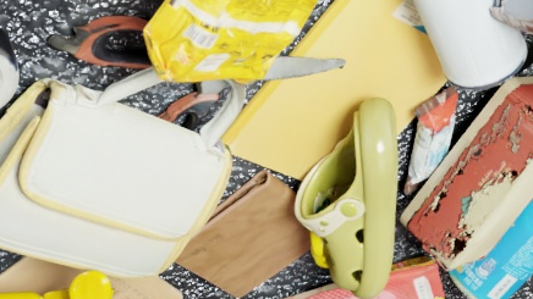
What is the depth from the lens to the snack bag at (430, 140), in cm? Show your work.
Edge pixels: (452, 86), (406, 194)
Physical size across the view ≈ 9.9 cm
Size in the image = √((452 - 406)² + (194 - 86)²) = 117 px
Focal length ≈ 1120 px
Distance from the camera = focal length × physical size / size in the image = 1120 × 9.9 / 117 = 94.8 cm
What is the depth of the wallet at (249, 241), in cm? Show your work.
Edge pixels: (189, 271), (292, 190)
Physical size across the view ≈ 10.9 cm
Size in the image = √((292 - 189)² + (271 - 190)²) = 131 px
Distance from the camera = focal length × physical size / size in the image = 1120 × 10.9 / 131 = 93.2 cm
